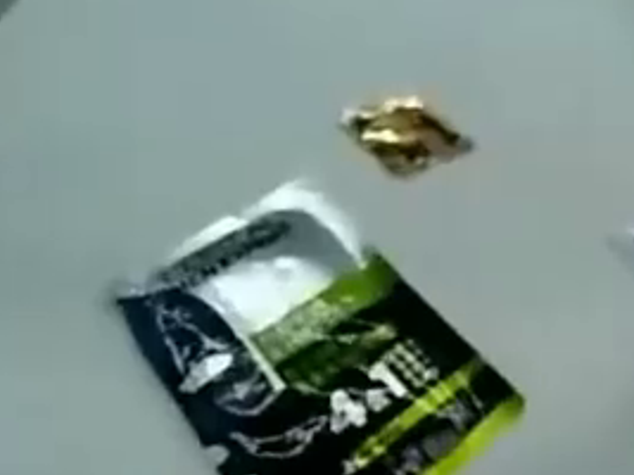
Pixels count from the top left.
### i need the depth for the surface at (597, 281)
23.7 cm, roughly.

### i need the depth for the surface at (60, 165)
28.8 cm, roughly.

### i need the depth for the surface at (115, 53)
37.7 cm, roughly.

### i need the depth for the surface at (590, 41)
44.6 cm, roughly.

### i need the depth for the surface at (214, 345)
20.9 cm, roughly.

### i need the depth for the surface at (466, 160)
29.7 cm, roughly.

